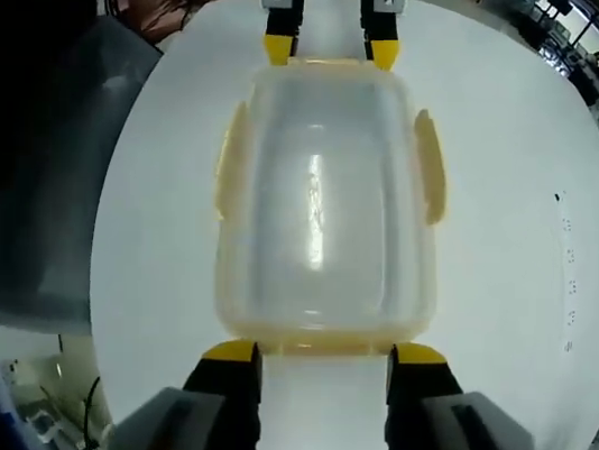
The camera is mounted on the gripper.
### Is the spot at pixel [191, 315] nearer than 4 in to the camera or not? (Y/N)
N

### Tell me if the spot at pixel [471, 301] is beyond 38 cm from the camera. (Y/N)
N

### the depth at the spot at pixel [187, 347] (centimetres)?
16.8 cm

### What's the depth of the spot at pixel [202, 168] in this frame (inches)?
8.1 in

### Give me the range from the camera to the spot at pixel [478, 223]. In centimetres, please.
17.7 cm

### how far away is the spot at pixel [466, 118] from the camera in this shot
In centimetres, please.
20.7 cm

